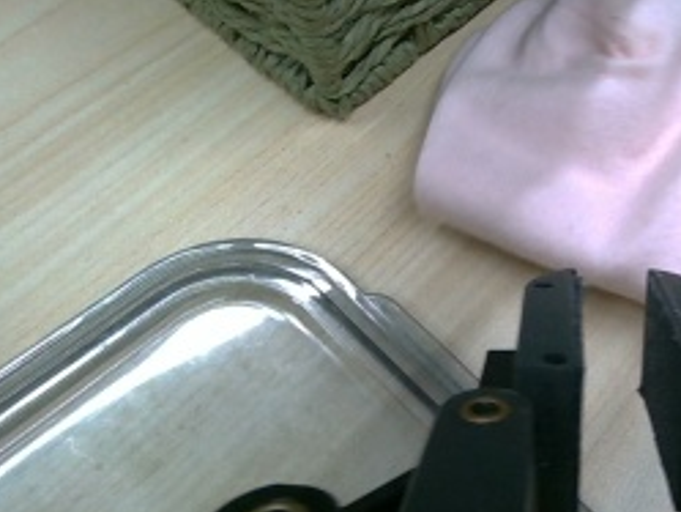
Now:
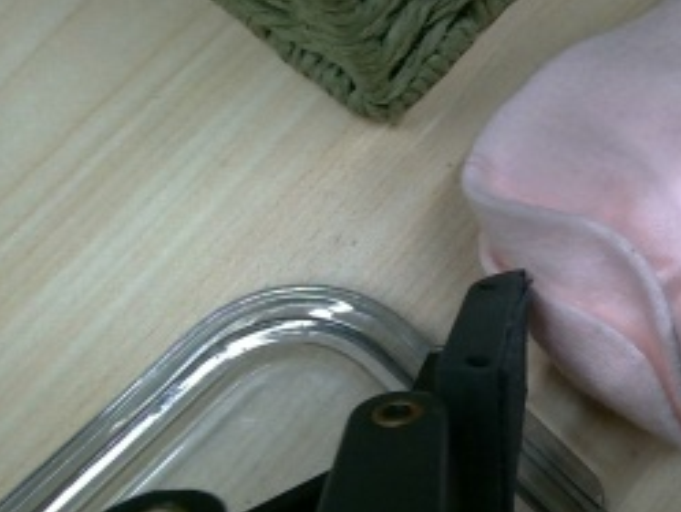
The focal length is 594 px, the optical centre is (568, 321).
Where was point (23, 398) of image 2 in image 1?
out of view
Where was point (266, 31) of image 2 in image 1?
[235, 35]
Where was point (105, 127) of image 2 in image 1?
[73, 102]
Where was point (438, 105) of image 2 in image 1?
[381, 108]
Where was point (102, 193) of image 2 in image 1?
[64, 156]
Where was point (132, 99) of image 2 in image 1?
[102, 83]
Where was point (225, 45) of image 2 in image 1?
[194, 47]
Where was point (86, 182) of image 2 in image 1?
[49, 146]
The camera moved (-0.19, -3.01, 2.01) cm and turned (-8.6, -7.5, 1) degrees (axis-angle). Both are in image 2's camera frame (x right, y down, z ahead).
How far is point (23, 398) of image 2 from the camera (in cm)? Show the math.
Same point in image 1: out of view, so can't triangulate
Depth ≈ 11.3 cm
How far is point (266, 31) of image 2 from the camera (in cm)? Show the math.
Same point in image 1: (235, 35)
Lens distortion: small
Corrected for the turn = (235, 35) rotated by (8.6, 7.5, -1) degrees = (302, -55)
Shift in y = -55 − 31 = -86 px
Pixels from centre = -55 − 321 = -376 px
Depth = (focal length × move down − pixels from centre × move ahead) ÷ shift = (594 × (-3.01) − (-376) × 2.01) ÷ (-86) = (-1787.94 − (-755.76)) ÷ (-86) = -1032.18 ÷ (-86) = 12.0 cm
